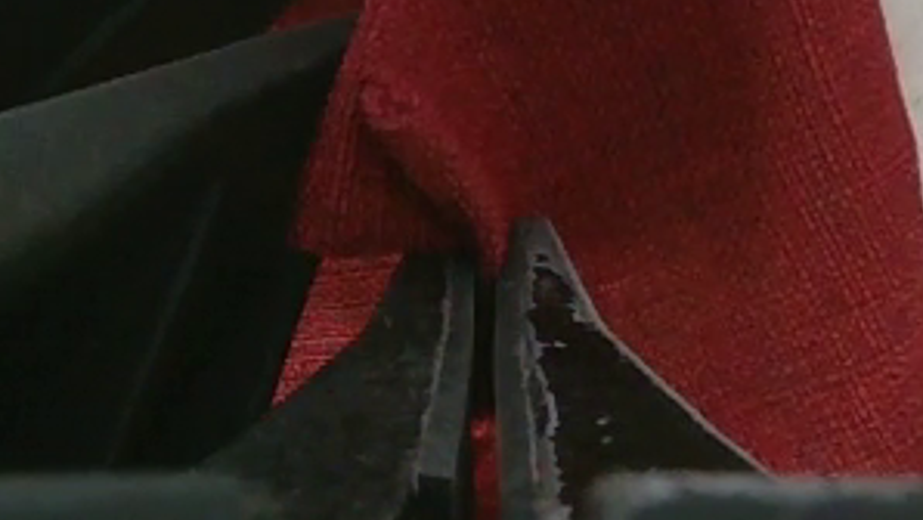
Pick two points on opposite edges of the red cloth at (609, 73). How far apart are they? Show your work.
True size ~ 6.0 cm
Edges: (321, 141), (879, 10)
Size in the image = sqrt((879 - 321)**2 + (141 - 10)**2) = 573 px
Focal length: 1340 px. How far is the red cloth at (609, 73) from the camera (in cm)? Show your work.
Depth = focal length * true size / size in the image = 1340 * 6.0 / 573 = 14.0 cm
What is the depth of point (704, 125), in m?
0.141
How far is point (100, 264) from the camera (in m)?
0.104
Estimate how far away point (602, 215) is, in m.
0.143
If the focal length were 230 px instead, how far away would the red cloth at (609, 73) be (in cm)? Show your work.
Depth = focal length * true size / size in the image = 230 * 6.0 / 573 = 2.4 cm
